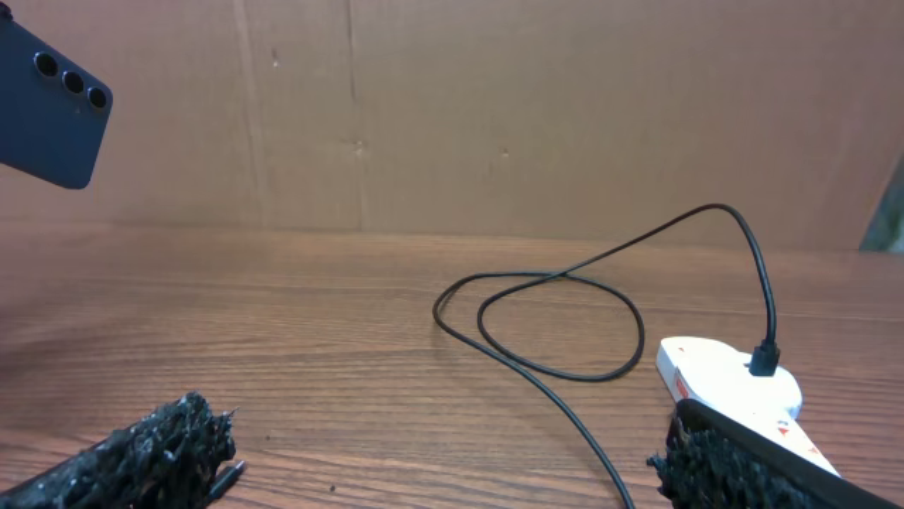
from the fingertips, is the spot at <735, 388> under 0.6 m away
Yes.
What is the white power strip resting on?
The wooden tabletop.
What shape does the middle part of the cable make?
It curves round into a rough oval loop.
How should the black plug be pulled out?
Grip the plug body, not the cable.
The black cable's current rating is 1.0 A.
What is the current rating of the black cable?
The black cable is rated at 1.0 A.
